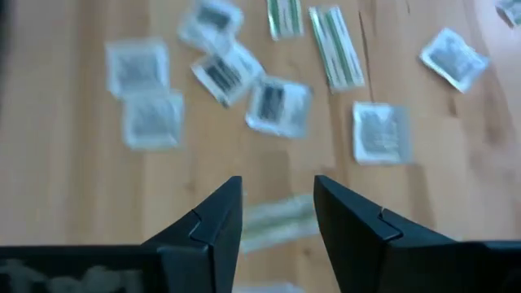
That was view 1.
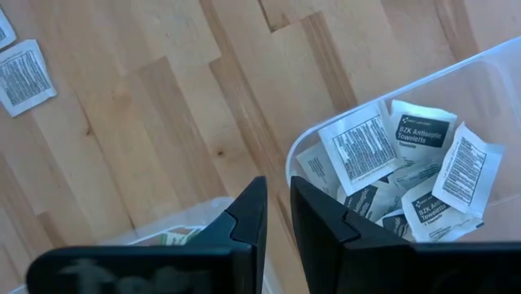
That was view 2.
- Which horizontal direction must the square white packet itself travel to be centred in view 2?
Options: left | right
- left
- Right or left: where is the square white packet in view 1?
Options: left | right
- right
